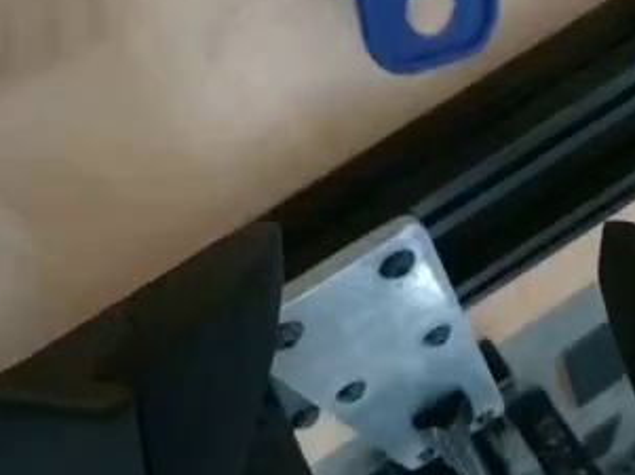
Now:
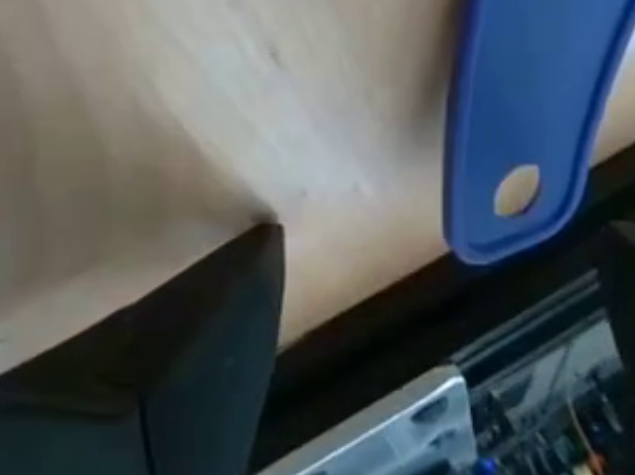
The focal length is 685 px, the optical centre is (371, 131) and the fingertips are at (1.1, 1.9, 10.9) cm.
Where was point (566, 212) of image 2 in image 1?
[489, 31]
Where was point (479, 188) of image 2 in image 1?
out of view
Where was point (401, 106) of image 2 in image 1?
out of view
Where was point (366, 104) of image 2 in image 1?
out of view
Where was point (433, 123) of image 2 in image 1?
out of view
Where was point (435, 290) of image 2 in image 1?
[399, 146]
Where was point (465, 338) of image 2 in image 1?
[426, 188]
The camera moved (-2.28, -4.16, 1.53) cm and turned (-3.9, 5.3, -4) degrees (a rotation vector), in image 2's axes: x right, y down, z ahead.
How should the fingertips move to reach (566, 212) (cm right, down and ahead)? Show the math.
In image 1: (489, 31)
Lens distortion: small
Corrected for the turn = (489, 31) rotated by (3.9, -5.3, 4) degrees = (434, -9)
Disparity in y = -9 - 212 = -221 px
Pixels from centre = -9 - 131 = -140 px
Depth = (focal length * move down - pixels from centre * move ahead) / disparity = (685 * (-4.16) - (-140) * 1.53) / (-221) = (-2849.6 - (-214.2)) / (-221) = -2635.4 / (-221) = 11.9 cm
Right of the camera = (x - centre x) * depth / focal length = (566 - 371) * 11.9 / 685 = 3.4 cm
Down from the camera = (y - centre y) * depth / focal length = (212 - 131) * 11.9 / 685 = 1.4 cm
From the fingertips = (right, down, depth) - fingertips = (3.4, 1.4, 11.9) - (1.1, 1.9, 10.9) = (2.3, -0.5, 1.0) cm
Between the fingers? maybe
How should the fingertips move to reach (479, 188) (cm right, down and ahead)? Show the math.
In image 1: out of view, so can't triangulate
Depth by eye ~ 11.4 cm
Right of the camera = (x - centre x) * depth / focal length = (479 - 371) * 11.4 / 685 = 1.8 cm
Down from the camera = (y - centre y) * depth / focal length = (188 - 131) * 11.4 / 685 = 0.9 cm
From the fingertips = (right, down, depth) - fingertips = (1.8, 0.9, 11.4) - (1.1, 1.9, 10.9) = (0.7, -1.0, 0.5) cm
Between the fingers? maybe
